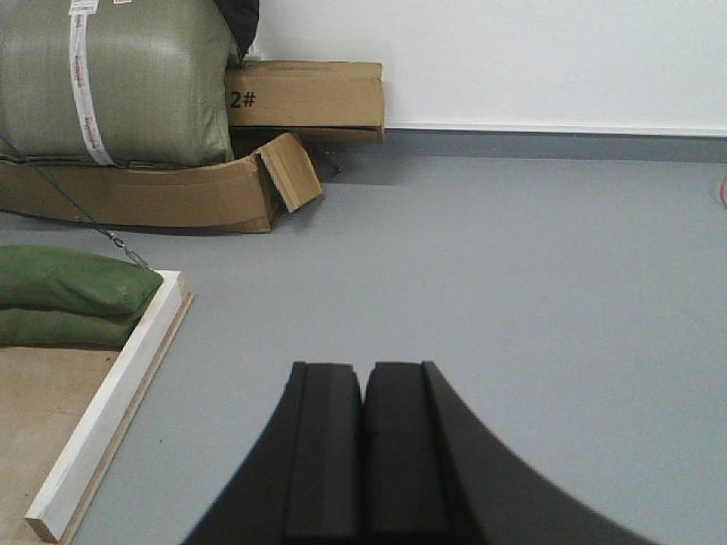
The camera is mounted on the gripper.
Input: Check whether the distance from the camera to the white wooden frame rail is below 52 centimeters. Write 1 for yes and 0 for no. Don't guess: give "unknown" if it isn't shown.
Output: 0
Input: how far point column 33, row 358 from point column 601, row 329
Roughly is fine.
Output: 137 centimeters
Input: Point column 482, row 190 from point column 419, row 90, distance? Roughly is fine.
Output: 43 centimeters
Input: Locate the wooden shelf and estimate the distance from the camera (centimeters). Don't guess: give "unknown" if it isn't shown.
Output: unknown
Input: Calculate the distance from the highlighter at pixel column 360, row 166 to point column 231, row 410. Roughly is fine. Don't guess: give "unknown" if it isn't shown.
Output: unknown
